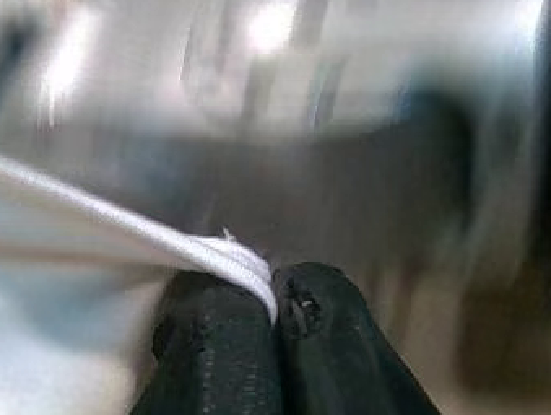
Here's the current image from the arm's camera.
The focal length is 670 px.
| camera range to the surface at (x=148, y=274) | 8.5cm |
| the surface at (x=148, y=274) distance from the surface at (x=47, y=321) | 1.8cm |
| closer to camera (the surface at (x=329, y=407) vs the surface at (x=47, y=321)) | The surface at (x=329, y=407) |
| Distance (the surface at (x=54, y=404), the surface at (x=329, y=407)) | 4.2cm |
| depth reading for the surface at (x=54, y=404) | 8.6cm |
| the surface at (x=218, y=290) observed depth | 7.9cm |
